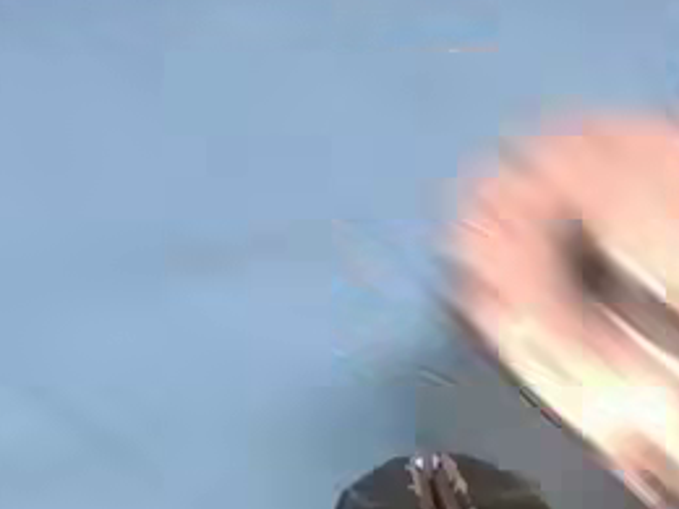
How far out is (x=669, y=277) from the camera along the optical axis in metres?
0.133

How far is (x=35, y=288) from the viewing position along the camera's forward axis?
8.05 inches

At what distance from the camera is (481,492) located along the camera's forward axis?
0.272 ft

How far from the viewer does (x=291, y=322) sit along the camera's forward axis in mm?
203

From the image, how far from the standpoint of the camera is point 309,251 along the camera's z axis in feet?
0.730

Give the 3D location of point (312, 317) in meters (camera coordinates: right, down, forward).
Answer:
(-0.006, 0.013, 0.204)

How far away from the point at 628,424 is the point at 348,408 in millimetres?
74

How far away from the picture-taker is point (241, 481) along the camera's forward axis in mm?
168

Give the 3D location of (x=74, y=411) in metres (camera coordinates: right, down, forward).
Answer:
(-0.046, 0.028, 0.177)

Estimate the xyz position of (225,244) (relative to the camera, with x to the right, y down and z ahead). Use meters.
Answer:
(-0.025, -0.002, 0.223)

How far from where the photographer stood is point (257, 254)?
22.0 centimetres

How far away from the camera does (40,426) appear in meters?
0.173

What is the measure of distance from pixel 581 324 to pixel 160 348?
0.307 feet

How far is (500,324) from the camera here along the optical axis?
0.116 metres
